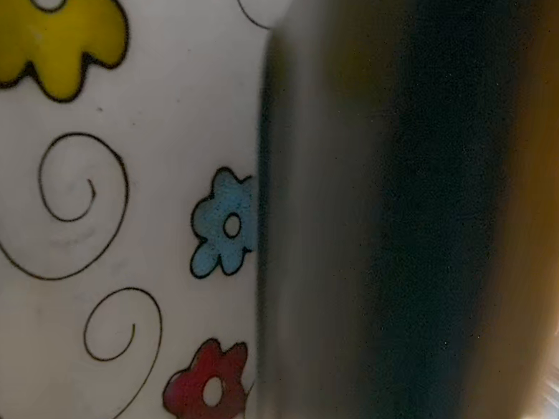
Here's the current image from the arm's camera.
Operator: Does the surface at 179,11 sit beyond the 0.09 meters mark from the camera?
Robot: yes
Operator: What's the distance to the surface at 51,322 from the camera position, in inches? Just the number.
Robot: 4.8
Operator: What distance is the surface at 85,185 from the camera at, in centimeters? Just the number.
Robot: 12.1
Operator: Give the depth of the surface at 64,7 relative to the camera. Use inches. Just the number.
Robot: 4.1
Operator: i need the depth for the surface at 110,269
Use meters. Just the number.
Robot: 0.133
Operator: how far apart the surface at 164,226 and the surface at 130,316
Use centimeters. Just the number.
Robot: 2.6
